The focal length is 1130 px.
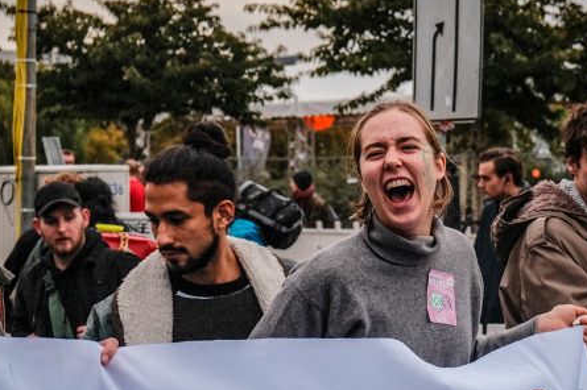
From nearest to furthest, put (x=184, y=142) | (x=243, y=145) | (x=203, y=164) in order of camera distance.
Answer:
(x=203, y=164) < (x=184, y=142) < (x=243, y=145)

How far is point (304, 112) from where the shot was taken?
102 ft

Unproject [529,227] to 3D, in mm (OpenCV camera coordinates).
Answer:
(783, 108, 3758)

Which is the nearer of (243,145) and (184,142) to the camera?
(184,142)

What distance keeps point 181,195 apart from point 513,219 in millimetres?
1210

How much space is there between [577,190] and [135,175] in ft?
36.7

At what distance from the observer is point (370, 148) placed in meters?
3.07

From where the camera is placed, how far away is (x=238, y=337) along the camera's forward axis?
3231 millimetres

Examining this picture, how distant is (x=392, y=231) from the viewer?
9.56ft

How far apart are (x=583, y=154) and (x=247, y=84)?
23.3 metres

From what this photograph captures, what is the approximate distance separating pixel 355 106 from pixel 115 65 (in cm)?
679

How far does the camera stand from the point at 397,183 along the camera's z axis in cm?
296

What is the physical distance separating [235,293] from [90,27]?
24.5 meters

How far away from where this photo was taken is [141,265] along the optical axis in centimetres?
333

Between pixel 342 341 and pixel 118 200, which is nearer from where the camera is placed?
pixel 342 341

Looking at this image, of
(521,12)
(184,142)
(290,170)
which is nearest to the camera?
(184,142)

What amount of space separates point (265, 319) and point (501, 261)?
1.47 m

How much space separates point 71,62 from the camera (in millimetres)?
26922

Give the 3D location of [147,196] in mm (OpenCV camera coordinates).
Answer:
(-443, 7, 3434)

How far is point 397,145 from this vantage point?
9.98 feet

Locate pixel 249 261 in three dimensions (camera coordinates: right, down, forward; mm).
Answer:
(-131, 200, 3399)

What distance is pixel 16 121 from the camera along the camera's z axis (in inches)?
384

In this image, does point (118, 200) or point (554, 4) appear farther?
point (554, 4)
